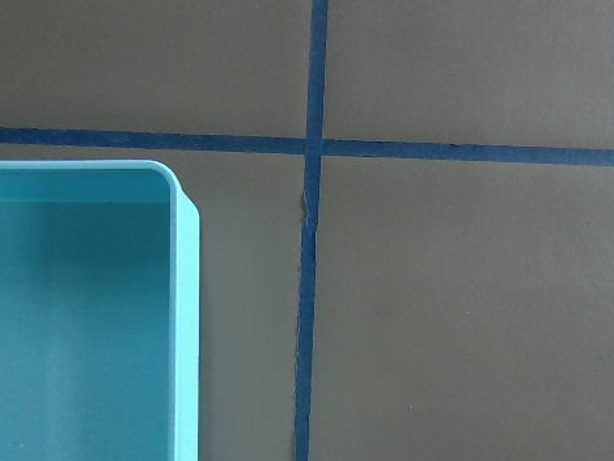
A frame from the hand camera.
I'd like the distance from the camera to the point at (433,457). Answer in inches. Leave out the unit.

15

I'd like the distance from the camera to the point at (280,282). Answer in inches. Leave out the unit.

15

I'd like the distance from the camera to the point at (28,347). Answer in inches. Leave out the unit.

15

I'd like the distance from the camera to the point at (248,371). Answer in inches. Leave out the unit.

15

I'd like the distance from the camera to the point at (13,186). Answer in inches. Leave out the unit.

13

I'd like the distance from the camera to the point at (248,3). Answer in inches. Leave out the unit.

16

